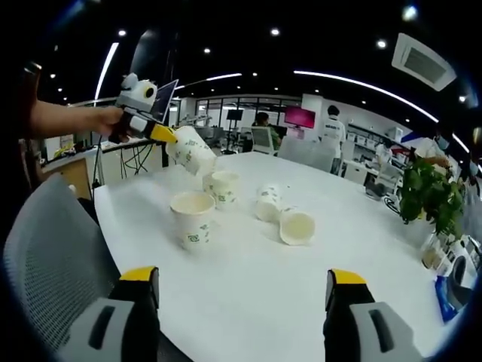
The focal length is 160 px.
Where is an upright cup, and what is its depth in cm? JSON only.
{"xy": [192, 217], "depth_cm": 22.6}
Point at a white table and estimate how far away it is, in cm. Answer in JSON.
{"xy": [248, 286], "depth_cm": 19.9}
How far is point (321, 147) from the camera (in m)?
1.117
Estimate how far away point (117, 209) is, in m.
0.312
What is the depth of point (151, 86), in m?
0.230
